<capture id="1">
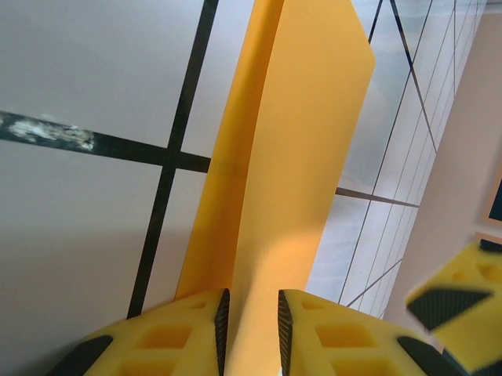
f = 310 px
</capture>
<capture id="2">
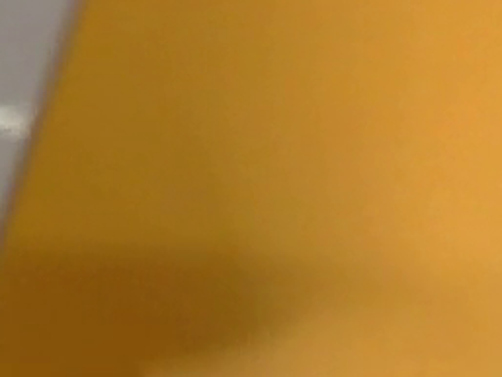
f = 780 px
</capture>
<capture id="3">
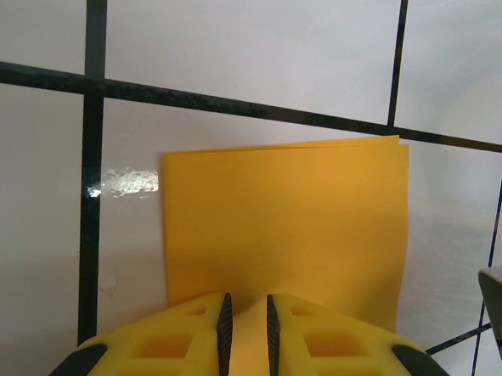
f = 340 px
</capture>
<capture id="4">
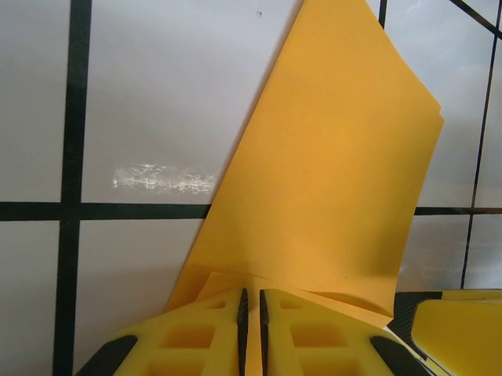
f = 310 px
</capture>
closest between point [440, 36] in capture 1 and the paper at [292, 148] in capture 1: the paper at [292, 148] in capture 1
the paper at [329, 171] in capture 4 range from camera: 11.0 centimetres
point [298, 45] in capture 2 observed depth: 11.2 centimetres
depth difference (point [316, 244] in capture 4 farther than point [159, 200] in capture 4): 3.1 centimetres
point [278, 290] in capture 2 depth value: 11.8 centimetres
